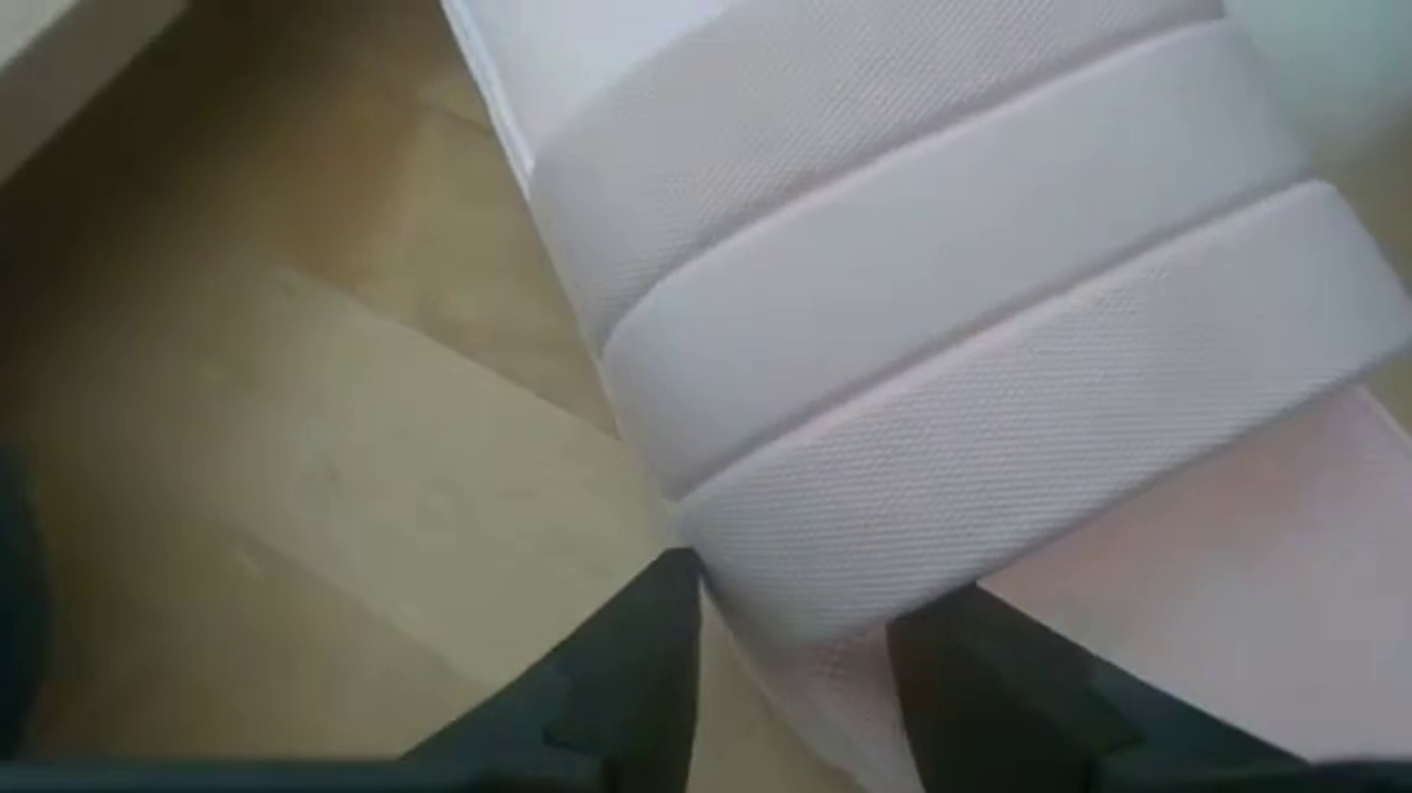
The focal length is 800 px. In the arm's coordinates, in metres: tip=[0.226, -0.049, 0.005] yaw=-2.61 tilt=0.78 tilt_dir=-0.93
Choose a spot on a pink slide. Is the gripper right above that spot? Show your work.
Pink slide: at (995, 311)
Going straight down, the gripper lands at: (813, 581)
Gap right in the image ≈ 0.022 m
Gap up in the image ≈ 0.024 m
Image right, in the arm's axes = (cos(yaw), sin(yaw)) = (cos(-2.61), sin(-2.61)) = (-0.862, -0.507)
Image up, in the arm's axes = (-sin(yaw), cos(yaw)) = (0.507, -0.862)
Move = gap right × image right + gap up × image up = 0.022 × (-0.862, -0.507) + 0.024 × (0.507, -0.862) = (-0.007, -0.032) m
Goal = tip + move = (0.226, -0.049) + (-0.007, -0.032) = (0.219, -0.081) m
Distance to move = √((-0.007)² + (-0.032)²) = 0.033 m
Lined up (within 0.02 m)? 0.033 ≥ 0.02, so no
